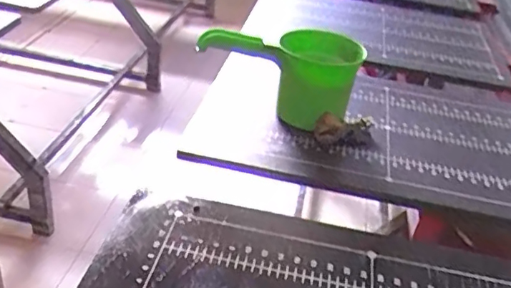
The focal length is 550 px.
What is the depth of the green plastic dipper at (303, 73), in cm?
91.6
